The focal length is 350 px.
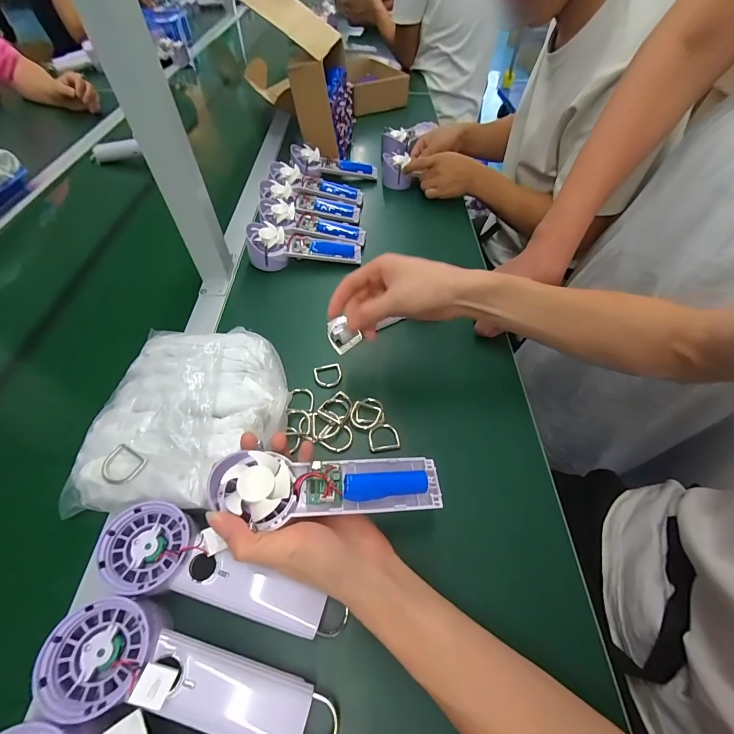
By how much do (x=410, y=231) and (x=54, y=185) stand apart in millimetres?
767

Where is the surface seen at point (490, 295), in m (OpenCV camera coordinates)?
(0.119, -0.070, 0.339)

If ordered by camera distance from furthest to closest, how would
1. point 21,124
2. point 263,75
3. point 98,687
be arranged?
point 21,124, point 263,75, point 98,687

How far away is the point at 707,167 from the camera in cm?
40.2

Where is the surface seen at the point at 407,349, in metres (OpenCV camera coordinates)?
(0.055, -0.024, 0.470)

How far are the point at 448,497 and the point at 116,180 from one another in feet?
3.29

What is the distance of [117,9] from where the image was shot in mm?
294

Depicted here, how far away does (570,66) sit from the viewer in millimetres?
539

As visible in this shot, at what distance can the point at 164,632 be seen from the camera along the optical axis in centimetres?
24.6

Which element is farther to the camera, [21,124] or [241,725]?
[21,124]

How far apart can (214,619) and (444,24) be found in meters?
1.55

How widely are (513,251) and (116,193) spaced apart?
93.3cm

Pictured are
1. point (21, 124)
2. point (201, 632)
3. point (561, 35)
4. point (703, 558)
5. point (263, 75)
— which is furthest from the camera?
point (21, 124)

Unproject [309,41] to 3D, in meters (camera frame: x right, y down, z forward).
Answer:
(-0.103, -0.580, 0.629)

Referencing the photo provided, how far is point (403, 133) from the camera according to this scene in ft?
2.53

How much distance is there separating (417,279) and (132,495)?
0.32 meters

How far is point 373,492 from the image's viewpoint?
269mm

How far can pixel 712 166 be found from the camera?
396 millimetres

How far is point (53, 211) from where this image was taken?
0.76m

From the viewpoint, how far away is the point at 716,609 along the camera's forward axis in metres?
0.28

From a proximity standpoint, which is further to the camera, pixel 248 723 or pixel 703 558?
pixel 703 558

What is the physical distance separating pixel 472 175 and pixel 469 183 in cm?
1.4

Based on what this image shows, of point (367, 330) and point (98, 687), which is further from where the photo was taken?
point (367, 330)
